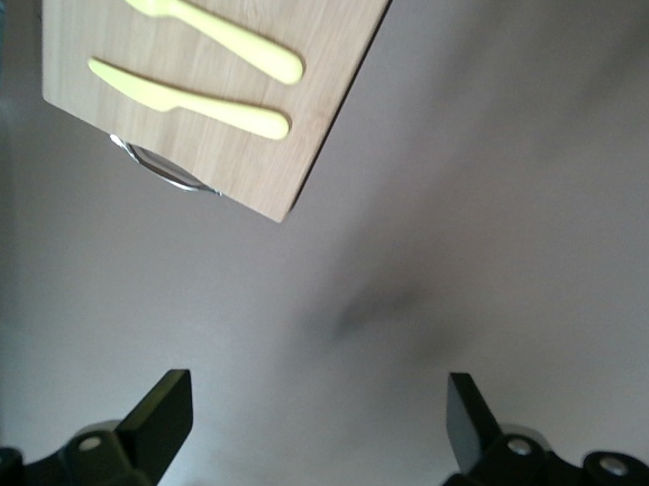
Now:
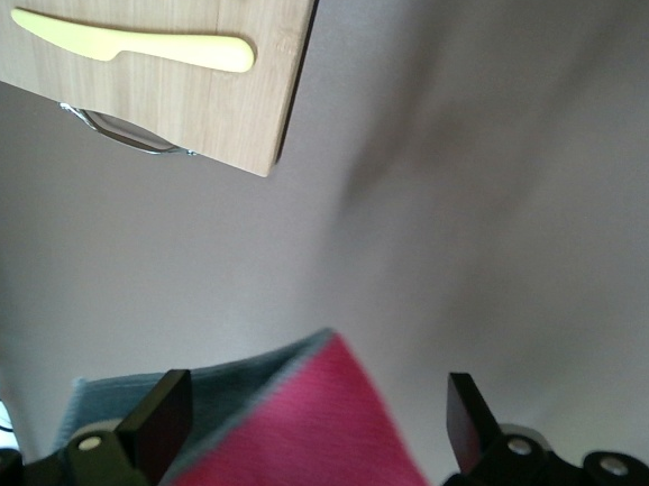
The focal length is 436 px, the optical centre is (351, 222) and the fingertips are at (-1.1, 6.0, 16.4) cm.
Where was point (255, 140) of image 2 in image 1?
[276, 192]
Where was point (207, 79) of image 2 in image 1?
[245, 139]
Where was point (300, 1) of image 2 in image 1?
[334, 94]
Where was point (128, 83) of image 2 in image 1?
[176, 131]
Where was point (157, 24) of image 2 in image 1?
[212, 90]
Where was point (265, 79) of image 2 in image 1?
[294, 147]
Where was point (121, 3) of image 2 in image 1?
[185, 70]
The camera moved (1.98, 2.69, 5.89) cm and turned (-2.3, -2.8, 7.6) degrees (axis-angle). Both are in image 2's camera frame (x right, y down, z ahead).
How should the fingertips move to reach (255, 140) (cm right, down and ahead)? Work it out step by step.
In image 1: (276, 192)
Lens distortion: small
Corrected for the turn = (276, 192) rotated by (2.3, 2.8, -7.6) degrees = (293, 183)
Shift in y = 183 - 140 = 43 px
Pixels from centre = 183 - 222 = -39 px
Depth = (focal length × move down - pixels from centre × move ahead) / shift = (436 × 2.69 - (-39) × 5.89) / 43 = (1172.84 - (-229.71)) / 43 = 1402.55 / 43 = 32.6 cm
Right of the camera = (x - centre x) × depth / focal length = (255 - 351) × 32.6 / 436 = -7.2 cm
Down from the camera = (y - centre y) × depth / focal length = (140 - 222) × 32.6 / 436 = -6.1 cm
From the fingertips = (right, down, depth) - fingertips = (-7.2, -6.1, 32.6) - (-1.1, 6.0, 16.4) = (-6.1, -12.1, 16.2) cm
Between the fingers? no
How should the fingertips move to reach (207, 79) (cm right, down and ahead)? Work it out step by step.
In image 1: (245, 139)
Lens distortion: small
Corrected for the turn = (245, 139) rotated by (2.3, 2.8, -7.6) degrees = (255, 135)
Shift in y = 135 - 79 = 56 px
Pixels from centre = 135 - 222 = -87 px
Depth = (focal length × move down - pixels from centre × move ahead) / shift = (436 × 2.69 - (-87) × 5.89) / 56 = (1172.84 - (-512.43)) / 56 = 1685.27 / 56 = 30.1 cm
Right of the camera ≈ -10.0 cm
Down from the camera ≈ -10.0 cm
From the fingertips = (right, down, depth) - fingertips = (-10.0, -10.0, 30.1) - (-1.1, 6.0, 16.4) = (-8.9, -16.0, 13.7) cm
Between the fingers? no
